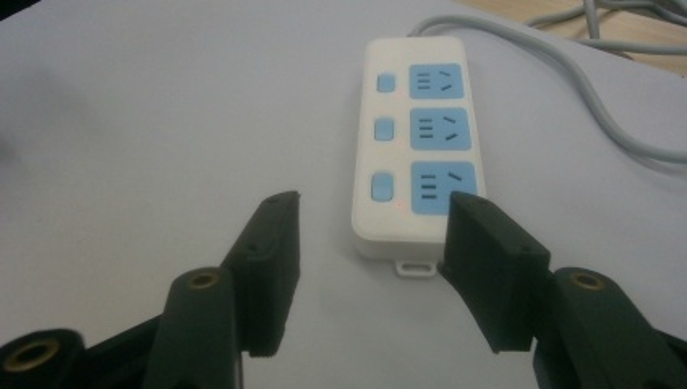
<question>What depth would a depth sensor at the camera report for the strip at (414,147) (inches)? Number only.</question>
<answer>8.2</answer>
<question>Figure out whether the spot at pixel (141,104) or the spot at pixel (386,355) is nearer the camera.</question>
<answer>spot at pixel (386,355)</answer>
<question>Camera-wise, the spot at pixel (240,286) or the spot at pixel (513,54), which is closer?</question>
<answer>spot at pixel (240,286)</answer>
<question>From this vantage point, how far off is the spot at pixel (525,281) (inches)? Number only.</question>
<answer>2.8</answer>
